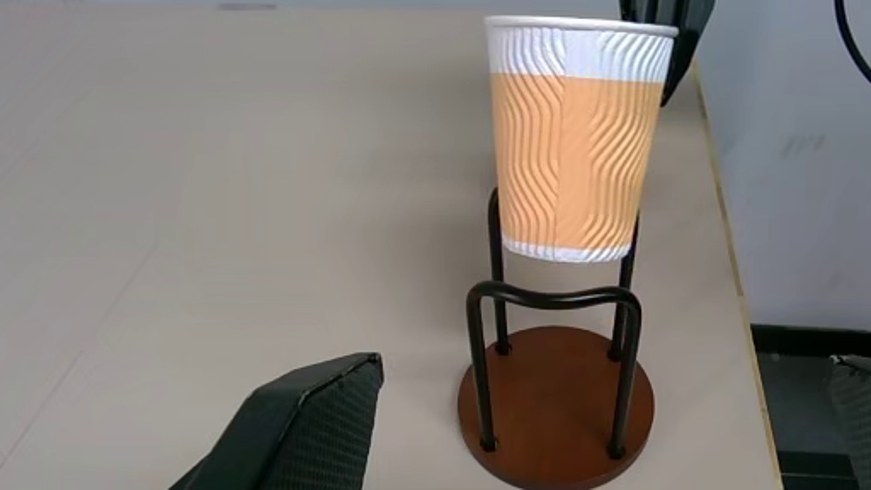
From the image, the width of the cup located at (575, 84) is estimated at 0.061 meters.
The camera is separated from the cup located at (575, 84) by 0.239 meters.
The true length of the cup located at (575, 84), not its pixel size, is 0.092 meters.
